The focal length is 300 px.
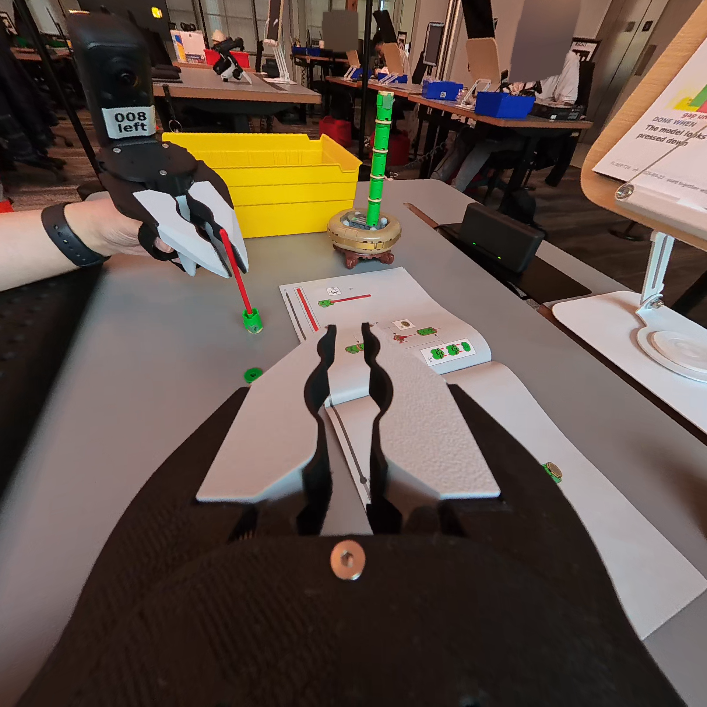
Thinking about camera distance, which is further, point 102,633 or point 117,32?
point 117,32

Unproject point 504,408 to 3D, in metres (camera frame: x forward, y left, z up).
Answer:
(0.257, -0.131, -0.048)

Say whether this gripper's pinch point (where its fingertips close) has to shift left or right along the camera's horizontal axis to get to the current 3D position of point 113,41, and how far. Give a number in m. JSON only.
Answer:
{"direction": "left", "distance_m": 0.159}

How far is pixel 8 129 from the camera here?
214.5 centimetres

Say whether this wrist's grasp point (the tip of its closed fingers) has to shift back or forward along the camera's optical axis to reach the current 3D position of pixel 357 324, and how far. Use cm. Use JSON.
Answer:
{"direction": "forward", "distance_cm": 17.3}

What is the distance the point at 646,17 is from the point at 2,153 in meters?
8.025

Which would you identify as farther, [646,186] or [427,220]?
[427,220]

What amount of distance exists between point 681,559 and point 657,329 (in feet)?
0.883

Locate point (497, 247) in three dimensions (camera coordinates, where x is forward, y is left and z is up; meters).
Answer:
(0.444, -0.216, 0.159)

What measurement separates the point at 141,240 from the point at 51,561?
0.810 feet

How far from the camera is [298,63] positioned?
4.881 m

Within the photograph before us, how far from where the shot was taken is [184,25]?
318.6cm

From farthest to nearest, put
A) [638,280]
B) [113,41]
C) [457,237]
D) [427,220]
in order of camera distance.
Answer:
[638,280] → [427,220] → [457,237] → [113,41]

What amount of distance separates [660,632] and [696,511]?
0.314 feet

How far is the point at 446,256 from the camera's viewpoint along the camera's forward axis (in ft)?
1.510

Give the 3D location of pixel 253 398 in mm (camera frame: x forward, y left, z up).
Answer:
(90, 30, -14)

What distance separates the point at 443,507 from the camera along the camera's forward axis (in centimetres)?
6.3

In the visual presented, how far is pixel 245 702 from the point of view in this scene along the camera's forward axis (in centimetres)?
3.7

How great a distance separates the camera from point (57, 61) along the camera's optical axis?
13.994 feet

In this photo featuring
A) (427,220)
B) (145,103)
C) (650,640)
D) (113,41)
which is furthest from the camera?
(427,220)

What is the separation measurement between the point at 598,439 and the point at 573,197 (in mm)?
3939

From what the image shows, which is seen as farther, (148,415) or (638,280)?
(638,280)

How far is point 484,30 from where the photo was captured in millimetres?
1777

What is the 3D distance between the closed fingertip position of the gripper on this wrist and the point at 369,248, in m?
0.262

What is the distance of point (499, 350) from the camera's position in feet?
1.030

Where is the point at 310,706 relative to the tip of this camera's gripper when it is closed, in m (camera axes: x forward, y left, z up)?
(-0.116, 0.004, -0.057)

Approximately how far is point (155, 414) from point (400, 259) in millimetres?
364
